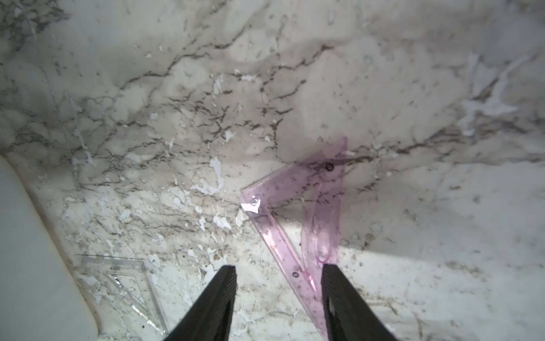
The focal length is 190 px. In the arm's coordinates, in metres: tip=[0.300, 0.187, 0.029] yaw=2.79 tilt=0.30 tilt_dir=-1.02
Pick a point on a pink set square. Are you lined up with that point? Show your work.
Pink set square: at (304, 212)
Where the gripper would land: (284, 245)
Gap right in the image ≈ 0.011 m
Gap up in the image ≈ 0.022 m
Image right, in the arm's axes = (cos(yaw), sin(yaw)) = (cos(2.79), sin(2.79)) = (-0.939, 0.344)
Image up, in the arm's axes = (-sin(yaw), cos(yaw)) = (-0.344, -0.939)
Move = gap right * image right + gap up * image up = 0.011 * (-0.939, 0.344) + 0.022 * (-0.344, -0.939) = (-0.018, -0.017) m
New position = tip + move = (0.300, 0.187) + (-0.018, -0.017) = (0.282, 0.170) m
Distance to move = sqrt((-0.018)^2 + (-0.017)^2) = 0.025 m
Lined up (within 0.02 m)? 0.025 >= 0.02, so no
